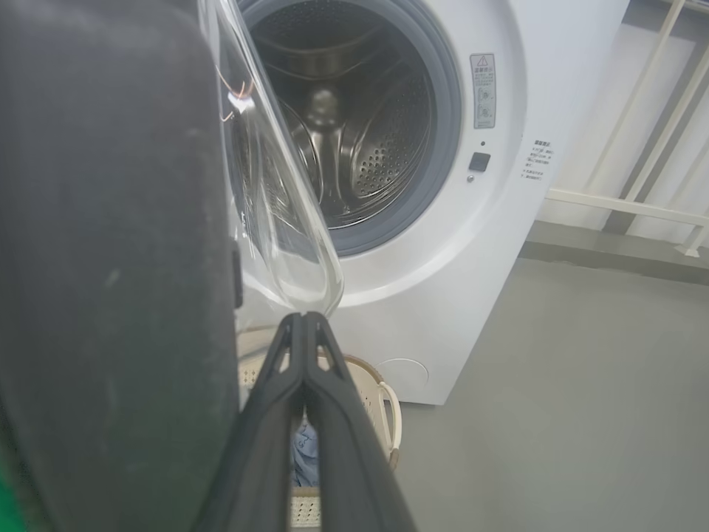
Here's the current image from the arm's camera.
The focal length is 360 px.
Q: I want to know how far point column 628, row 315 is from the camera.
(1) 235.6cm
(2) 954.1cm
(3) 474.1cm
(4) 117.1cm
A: 4
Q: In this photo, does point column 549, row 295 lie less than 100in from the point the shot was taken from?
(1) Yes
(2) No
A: 1
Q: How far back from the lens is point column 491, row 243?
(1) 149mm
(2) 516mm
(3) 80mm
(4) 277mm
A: 2
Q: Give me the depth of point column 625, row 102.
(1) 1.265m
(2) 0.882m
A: 1
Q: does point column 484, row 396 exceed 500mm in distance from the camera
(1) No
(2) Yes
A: 2
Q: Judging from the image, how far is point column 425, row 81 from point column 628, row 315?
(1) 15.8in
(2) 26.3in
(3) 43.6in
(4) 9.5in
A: 3
